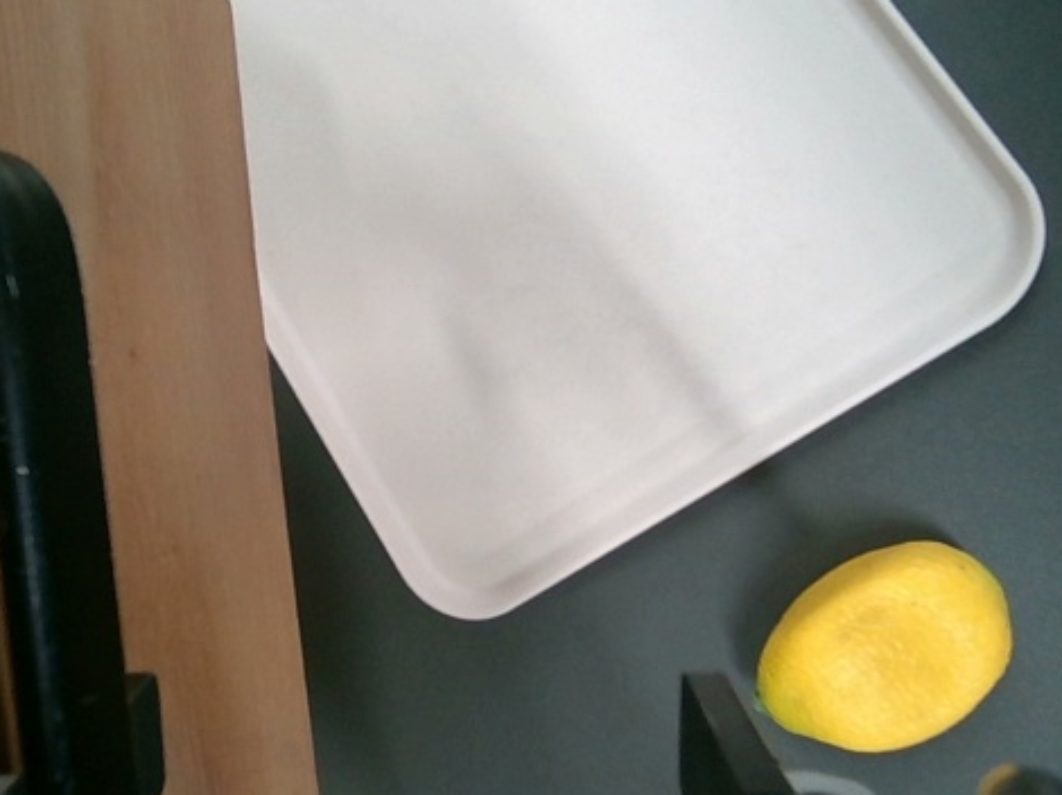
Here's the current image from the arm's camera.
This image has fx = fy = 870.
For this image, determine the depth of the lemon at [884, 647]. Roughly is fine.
28 centimeters
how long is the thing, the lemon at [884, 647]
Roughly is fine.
8 centimeters
